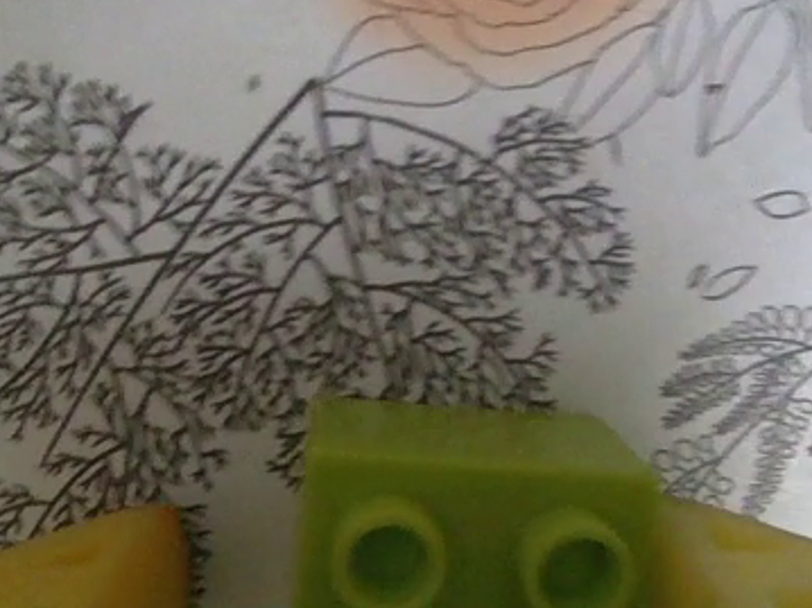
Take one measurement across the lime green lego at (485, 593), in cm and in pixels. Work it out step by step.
Real size ≈ 3.3 cm
Edge pixels: (294, 581), (651, 605)
Apparent size = √((651 − 294)² + (605 − 581)²) = 358 px
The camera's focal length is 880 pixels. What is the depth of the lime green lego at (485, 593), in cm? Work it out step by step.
Distance from the camera = focal length × real size / apparent size = 880 × 3.3 / 358 = 8.1 cm
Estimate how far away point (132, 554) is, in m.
0.079
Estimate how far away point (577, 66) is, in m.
0.094
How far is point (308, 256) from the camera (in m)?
0.094
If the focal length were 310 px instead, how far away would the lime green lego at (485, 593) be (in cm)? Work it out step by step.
Distance from the camera = focal length × real size / apparent size = 310 × 3.3 / 358 = 2.9 cm
